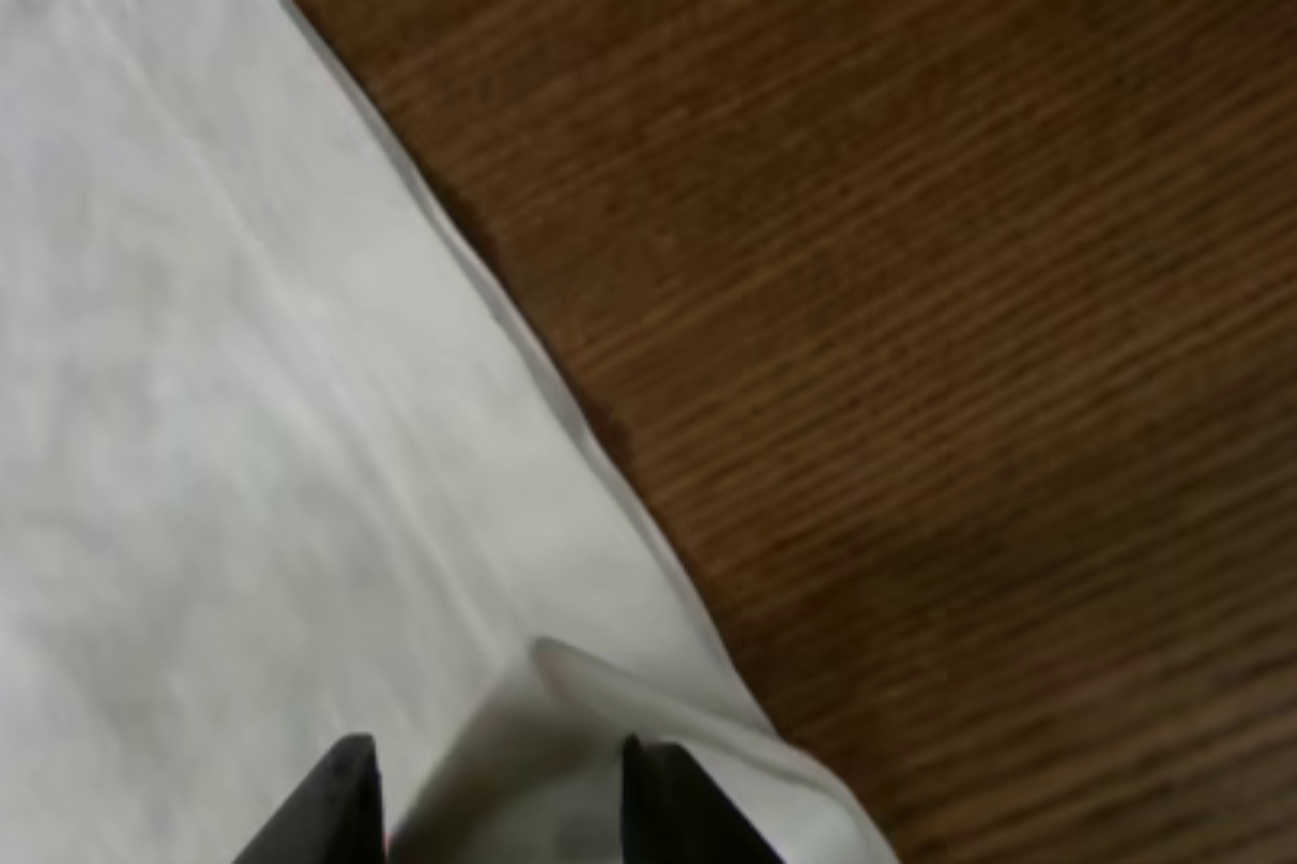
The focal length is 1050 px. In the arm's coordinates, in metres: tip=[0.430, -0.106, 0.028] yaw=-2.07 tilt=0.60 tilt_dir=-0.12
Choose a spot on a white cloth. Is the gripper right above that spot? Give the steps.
White cloth: at (69, 486)
Where the gripper would land: (597, 720)
Gap right in the image ≈ -0.081 m
Gap up in the image ≈ 0.030 m
Image right, in the arm's axes = (cos(yaw), sin(yaw)) = (cos(-2.07), sin(-2.07)) = (-0.479, -0.878)
Image up, in the arm's axes = (-sin(yaw), cos(yaw)) = (0.878, -0.479)
Move = gap right × image right + gap up × image up = -0.081 × (-0.479, -0.878) + 0.030 × (0.878, -0.479) = (0.065, 0.057) m
Target = tip + move = (0.430, -0.106) + (0.065, 0.057) = (0.495, -0.049) m
Length of the move = √(0.065² + 0.057²) = 0.086 m
Lined up (within 0.02 m)? 0.086 ≥ 0.02, so no
